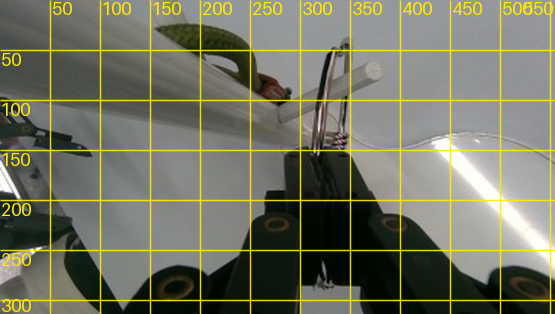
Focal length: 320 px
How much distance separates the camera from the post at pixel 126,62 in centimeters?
around 5.7 cm

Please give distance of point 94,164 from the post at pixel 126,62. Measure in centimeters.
around 34.1 cm

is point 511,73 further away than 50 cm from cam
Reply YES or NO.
NO

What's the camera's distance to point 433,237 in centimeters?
around 23.6 cm

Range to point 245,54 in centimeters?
around 10.4 cm

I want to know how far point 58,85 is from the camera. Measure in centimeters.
around 5.1 cm

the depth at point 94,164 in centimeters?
around 35.0 cm

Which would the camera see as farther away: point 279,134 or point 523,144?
point 523,144

